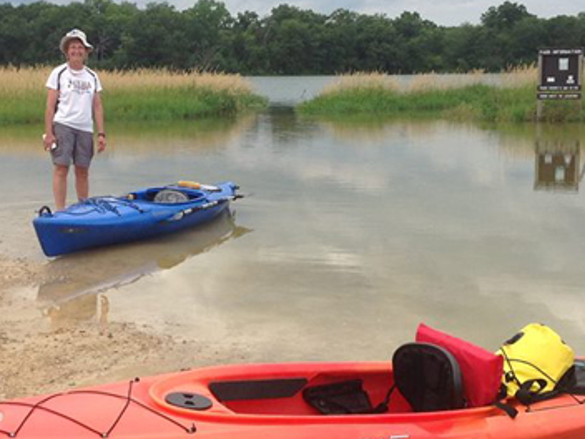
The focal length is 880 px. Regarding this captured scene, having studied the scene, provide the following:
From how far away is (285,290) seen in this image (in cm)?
690

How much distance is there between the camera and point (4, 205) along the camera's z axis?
34.4 ft

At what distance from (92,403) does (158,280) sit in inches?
147

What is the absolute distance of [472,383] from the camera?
4059 millimetres

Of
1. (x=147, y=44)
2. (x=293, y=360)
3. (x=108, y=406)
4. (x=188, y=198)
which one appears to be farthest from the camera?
(x=147, y=44)

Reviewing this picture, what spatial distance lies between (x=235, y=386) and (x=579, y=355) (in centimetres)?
249

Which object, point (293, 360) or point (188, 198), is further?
point (188, 198)

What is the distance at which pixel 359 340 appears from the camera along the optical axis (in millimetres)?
5700

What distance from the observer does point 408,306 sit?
643 cm

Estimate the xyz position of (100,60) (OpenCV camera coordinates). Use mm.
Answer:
(-13826, -11432, 62449)

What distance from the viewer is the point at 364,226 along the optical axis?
9.27 m

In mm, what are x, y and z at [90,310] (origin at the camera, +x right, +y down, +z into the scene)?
(-1464, 657, 6330)

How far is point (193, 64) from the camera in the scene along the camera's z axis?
218 ft

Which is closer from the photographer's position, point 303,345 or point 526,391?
point 526,391

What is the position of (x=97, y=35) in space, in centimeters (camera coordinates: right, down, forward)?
(-1512, -1422, 6705)

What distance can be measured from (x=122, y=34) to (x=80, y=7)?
1037 cm

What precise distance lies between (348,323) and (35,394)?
2.25 meters

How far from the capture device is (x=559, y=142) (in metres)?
18.9

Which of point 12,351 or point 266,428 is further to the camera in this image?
point 12,351

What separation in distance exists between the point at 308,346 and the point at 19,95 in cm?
2145

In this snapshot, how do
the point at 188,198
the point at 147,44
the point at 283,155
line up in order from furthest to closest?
the point at 147,44 > the point at 283,155 > the point at 188,198

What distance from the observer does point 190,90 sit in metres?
29.1

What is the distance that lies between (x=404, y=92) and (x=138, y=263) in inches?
939
